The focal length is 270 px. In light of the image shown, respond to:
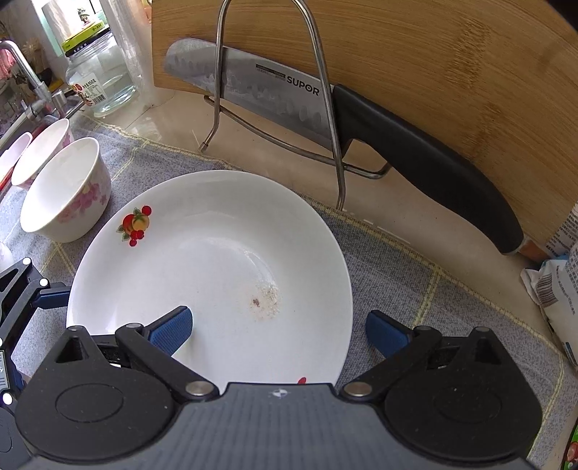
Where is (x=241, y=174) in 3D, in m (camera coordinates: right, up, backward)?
(-0.024, 0.045, -0.164)

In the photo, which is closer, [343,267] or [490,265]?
[343,267]

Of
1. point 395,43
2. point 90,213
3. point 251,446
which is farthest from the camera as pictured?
point 90,213

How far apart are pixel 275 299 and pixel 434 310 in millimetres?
99

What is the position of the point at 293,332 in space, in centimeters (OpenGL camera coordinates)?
(0.7, -4.4, -13.7)

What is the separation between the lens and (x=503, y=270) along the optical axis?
15.3 centimetres

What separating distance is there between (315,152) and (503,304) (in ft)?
0.621

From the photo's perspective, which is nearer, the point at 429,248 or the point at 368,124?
the point at 368,124

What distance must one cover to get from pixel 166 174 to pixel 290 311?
0.538 ft

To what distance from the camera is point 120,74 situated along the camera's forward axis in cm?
29.2

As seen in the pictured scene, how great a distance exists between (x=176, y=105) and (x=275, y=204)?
0.759 ft

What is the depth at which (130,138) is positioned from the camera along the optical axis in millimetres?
262

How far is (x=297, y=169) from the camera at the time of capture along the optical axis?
20.7 centimetres

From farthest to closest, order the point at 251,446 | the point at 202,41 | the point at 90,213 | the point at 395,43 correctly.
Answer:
1. the point at 90,213
2. the point at 202,41
3. the point at 395,43
4. the point at 251,446

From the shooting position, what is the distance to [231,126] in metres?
0.244

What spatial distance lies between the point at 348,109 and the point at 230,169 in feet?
0.372

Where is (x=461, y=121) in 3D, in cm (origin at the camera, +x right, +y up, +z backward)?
(9.5, 6.5, -10.8)

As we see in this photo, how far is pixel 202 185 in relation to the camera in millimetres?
172

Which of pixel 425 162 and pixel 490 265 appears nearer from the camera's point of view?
pixel 425 162

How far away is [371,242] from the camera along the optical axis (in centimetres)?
17.0

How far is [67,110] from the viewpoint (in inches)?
15.05

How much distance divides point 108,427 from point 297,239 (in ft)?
0.420

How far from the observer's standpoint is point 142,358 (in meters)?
0.064
